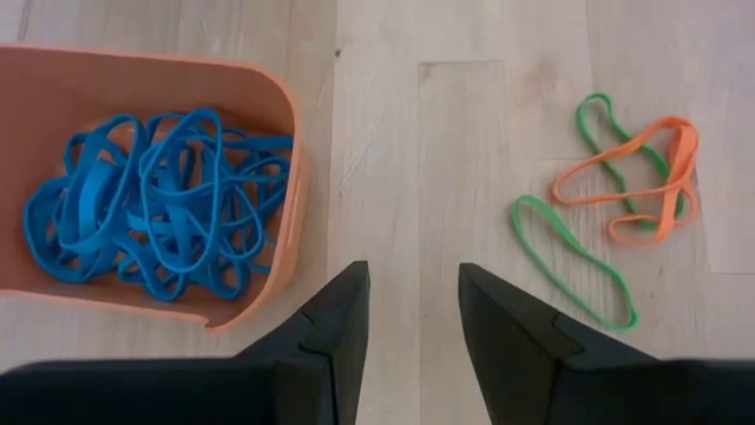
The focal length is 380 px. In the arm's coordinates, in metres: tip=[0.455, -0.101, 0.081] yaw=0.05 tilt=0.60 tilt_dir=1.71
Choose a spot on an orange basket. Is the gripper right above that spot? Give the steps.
Orange basket: at (66, 87)
Where the gripper would land: (409, 291)
Gap right in the picture ≈ -0.161 m
Gap up in the picture ≈ 0.092 m
Picture right, in the arm's axes = (cos(yaw), sin(yaw)) = (cos(0.05), sin(0.05)) = (0.999, 0.050)
Picture up, in the arm's axes = (-sin(yaw), cos(yaw)) = (-0.050, 0.999)
Move = gap right * picture right + gap up * picture up = -0.161 * (0.999, 0.050) + 0.092 * (-0.050, 0.999) = (-0.165, 0.084) m
Goal = tip + move = (0.455, -0.101) + (-0.165, 0.084) = (0.290, -0.017) m
Length of the move = sqrt((-0.165)^2 + 0.084^2) = 0.185 m
Lined up (within 0.02 m)? 0.185 >= 0.02, so no
